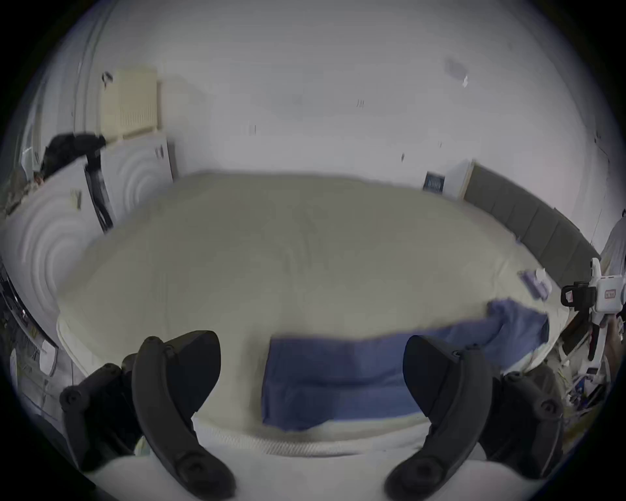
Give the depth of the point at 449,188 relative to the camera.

It's roughly 1118 mm from the lens.

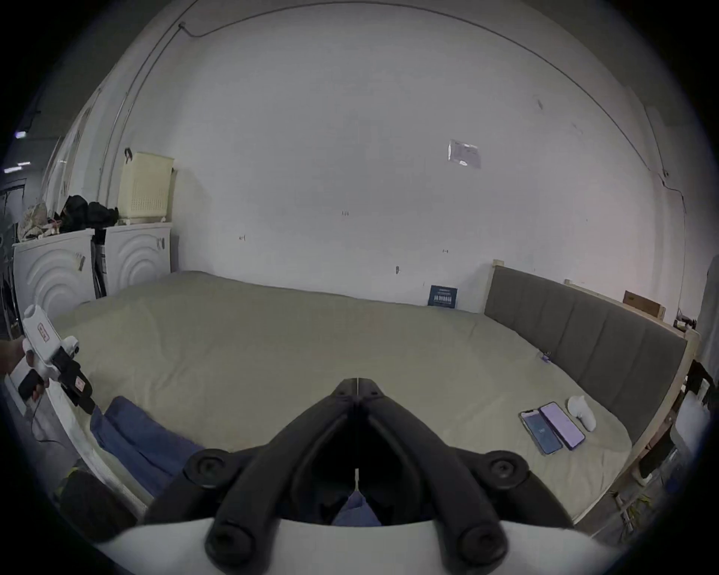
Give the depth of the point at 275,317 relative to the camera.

It's roughly 762 mm from the lens.

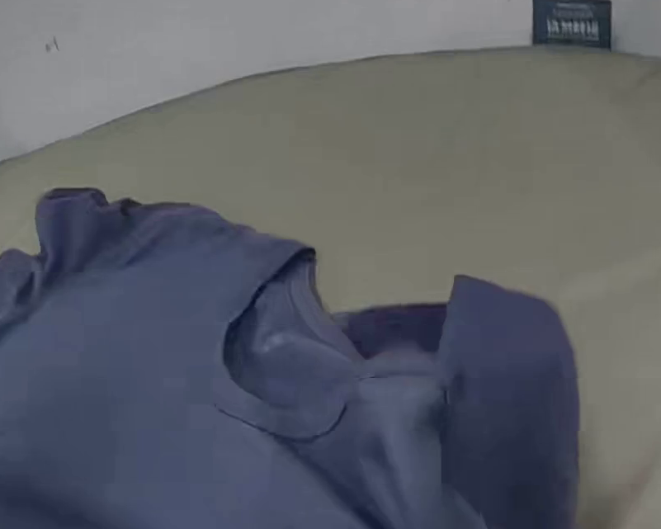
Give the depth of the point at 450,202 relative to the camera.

It's roughly 363 mm from the lens.

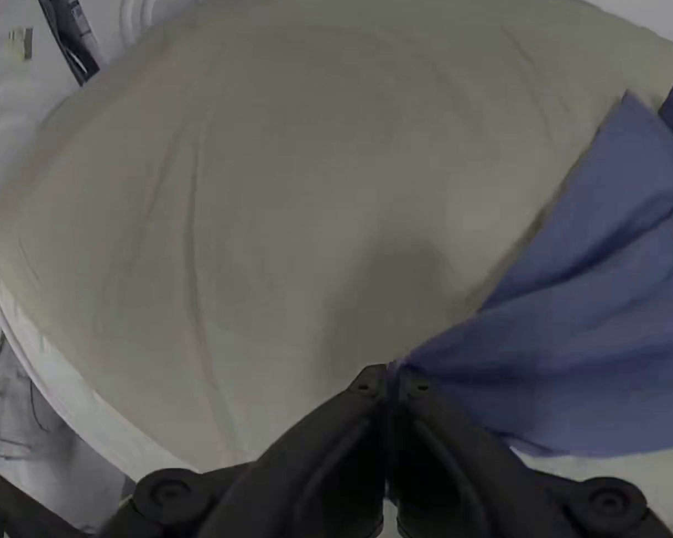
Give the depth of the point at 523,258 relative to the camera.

It's roughly 168 mm from the lens.

